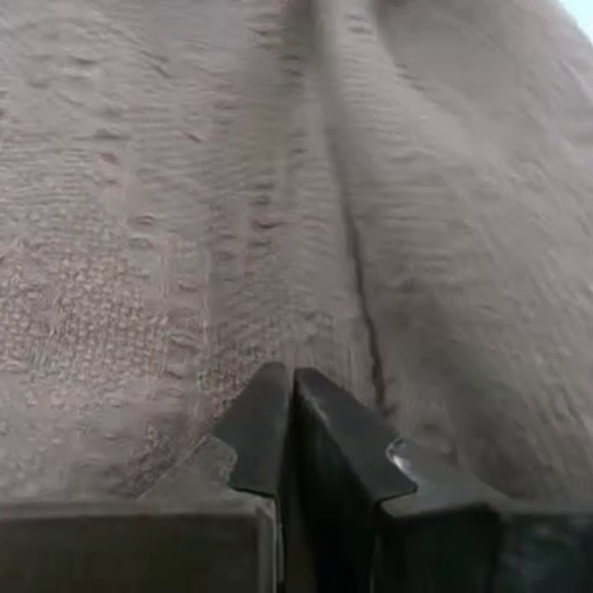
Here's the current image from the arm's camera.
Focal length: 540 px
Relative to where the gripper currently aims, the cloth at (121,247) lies four centimetres left and three centimetres up.
